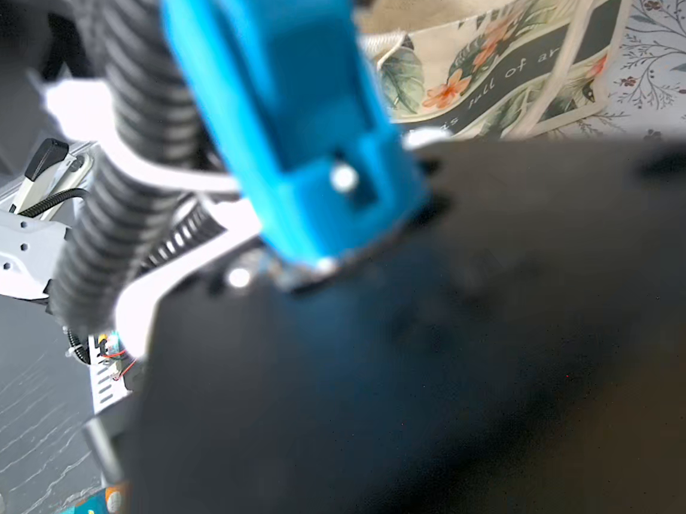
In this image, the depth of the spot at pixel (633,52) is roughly 44.0 cm.
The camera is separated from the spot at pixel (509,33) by 28.8 cm.
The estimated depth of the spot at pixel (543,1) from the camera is 27.5 cm.
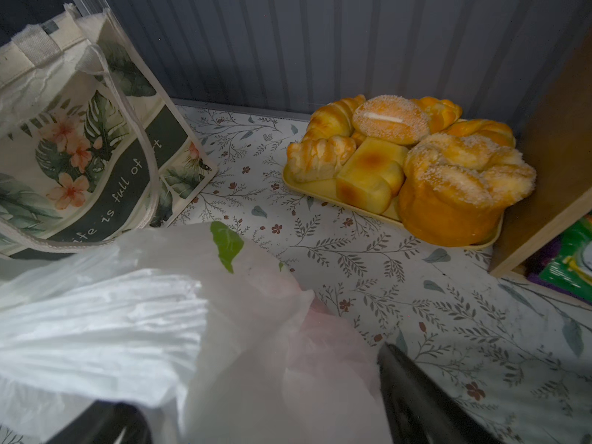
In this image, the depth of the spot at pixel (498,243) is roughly 31.6 cm.
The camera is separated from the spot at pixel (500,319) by 28.9 cm.
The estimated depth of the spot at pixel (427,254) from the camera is 33.5 cm.
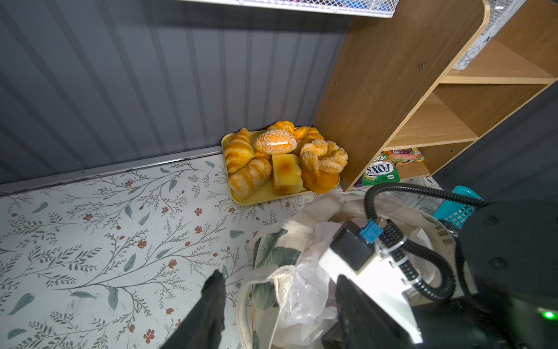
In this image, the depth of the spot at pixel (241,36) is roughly 38.7 cm.
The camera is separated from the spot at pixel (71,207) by 40.5 cm.
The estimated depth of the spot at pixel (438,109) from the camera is 54.0 cm.
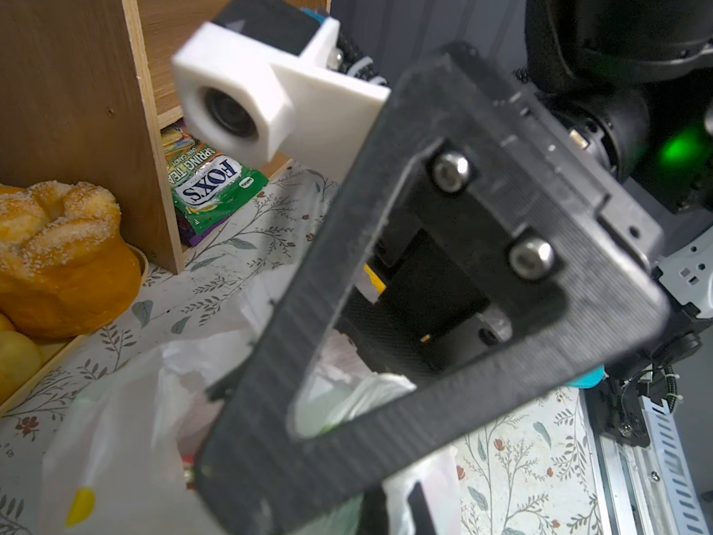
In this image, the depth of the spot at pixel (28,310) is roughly 32.9 cm.
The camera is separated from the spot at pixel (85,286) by 33.7 cm.
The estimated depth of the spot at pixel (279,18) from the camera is 12.0 cm.
